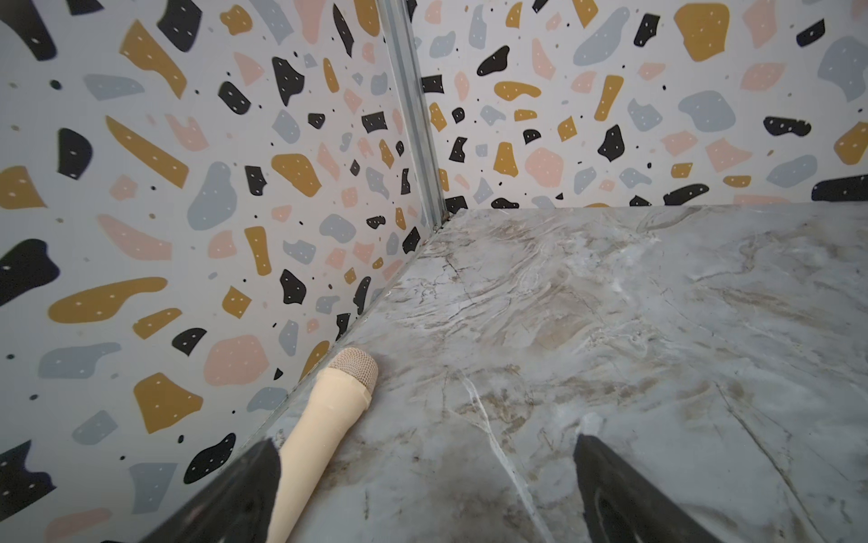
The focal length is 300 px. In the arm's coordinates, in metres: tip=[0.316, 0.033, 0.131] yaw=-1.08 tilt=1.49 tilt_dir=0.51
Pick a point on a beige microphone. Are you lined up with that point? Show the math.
Beige microphone: at (327, 422)
Going straight down, the gripper lands: below the image
Error right in the image ≈ -0.091 m
Error up in the image ≈ 0.091 m
Image right, in the arm's axes = (cos(yaw), sin(yaw)) = (cos(-1.08), sin(-1.08)) = (0.471, -0.882)
Image up, in the arm's axes = (-sin(yaw), cos(yaw)) = (0.882, 0.471)
Move = error right × image right + error up × image up = -0.091 × (0.471, -0.882) + 0.091 × (0.882, 0.471) = (0.037, 0.123) m
Target = tip + move = (0.316, 0.033) + (0.037, 0.123) = (0.353, 0.156) m
Distance to move = √(0.037² + 0.123²) = 0.128 m
Lined up (within 0.02 m)? 0.128 ≥ 0.02, so no
